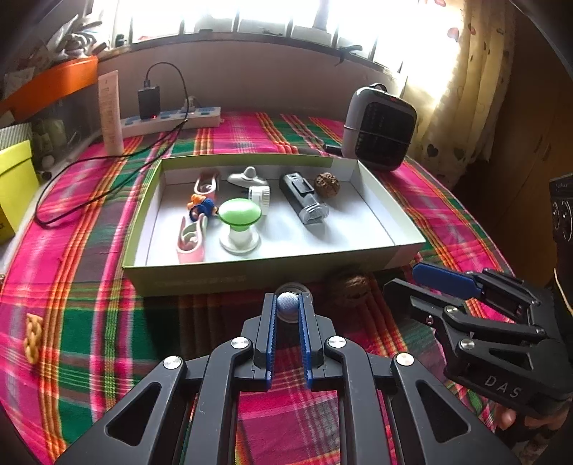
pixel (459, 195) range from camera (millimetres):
765
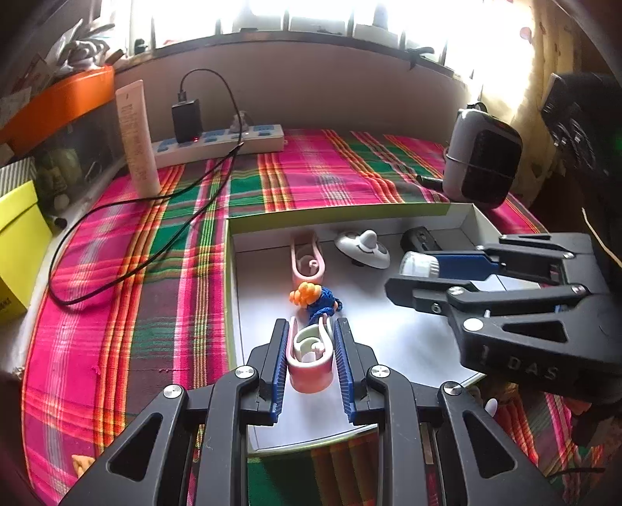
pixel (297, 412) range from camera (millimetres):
111
